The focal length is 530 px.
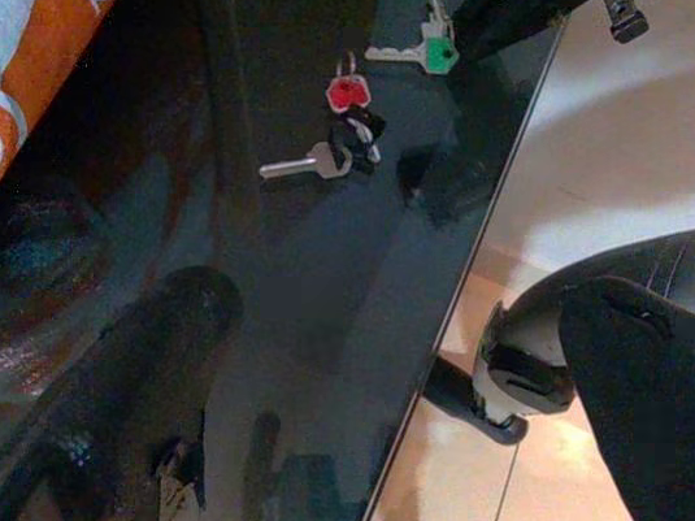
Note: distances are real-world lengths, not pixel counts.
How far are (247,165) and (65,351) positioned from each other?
0.116 meters

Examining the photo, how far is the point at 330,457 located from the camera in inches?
8.66

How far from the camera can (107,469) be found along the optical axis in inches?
2.38

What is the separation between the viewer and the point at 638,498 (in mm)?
79

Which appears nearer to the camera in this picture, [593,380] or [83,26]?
[593,380]

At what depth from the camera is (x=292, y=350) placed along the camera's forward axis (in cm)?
23.3

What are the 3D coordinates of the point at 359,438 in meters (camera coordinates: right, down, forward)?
(0.005, 0.076, 0.224)

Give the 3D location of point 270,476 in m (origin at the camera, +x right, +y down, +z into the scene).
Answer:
(-0.031, 0.088, 0.214)

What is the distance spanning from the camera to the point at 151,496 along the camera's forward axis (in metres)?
0.069

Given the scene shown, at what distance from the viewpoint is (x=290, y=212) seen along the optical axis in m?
0.254

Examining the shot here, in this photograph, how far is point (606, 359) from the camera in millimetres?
90

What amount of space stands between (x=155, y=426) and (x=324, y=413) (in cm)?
16.3

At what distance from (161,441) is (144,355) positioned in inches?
0.48

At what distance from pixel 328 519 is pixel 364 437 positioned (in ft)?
0.114

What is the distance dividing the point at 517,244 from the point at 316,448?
71.9cm

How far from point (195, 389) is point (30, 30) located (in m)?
0.192

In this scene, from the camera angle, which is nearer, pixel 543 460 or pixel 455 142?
pixel 455 142

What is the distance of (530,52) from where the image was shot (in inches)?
12.16

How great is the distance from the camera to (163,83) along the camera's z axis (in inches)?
10.56

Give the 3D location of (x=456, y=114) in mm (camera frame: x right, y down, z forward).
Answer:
(59, -79, 287)

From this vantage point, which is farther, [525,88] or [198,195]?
[525,88]

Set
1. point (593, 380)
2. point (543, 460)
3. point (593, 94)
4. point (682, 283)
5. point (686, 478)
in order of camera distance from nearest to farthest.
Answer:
1. point (686, 478)
2. point (593, 380)
3. point (682, 283)
4. point (593, 94)
5. point (543, 460)

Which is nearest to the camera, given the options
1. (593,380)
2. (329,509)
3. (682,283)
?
(593,380)
